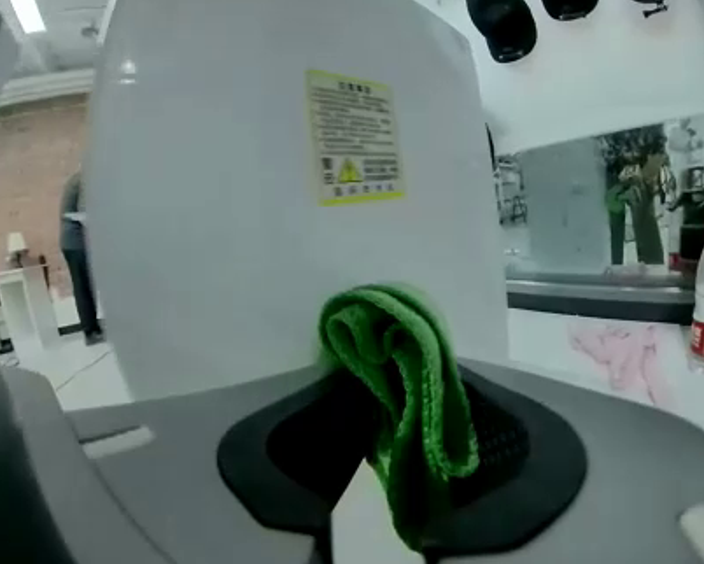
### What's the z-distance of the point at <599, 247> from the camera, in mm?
455 millimeters

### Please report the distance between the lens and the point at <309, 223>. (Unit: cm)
11 centimeters

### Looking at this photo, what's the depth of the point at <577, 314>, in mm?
427 millimeters

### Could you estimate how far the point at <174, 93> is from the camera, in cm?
7 centimeters

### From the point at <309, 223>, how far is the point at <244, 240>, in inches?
1 inch

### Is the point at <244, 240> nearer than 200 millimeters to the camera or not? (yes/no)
yes

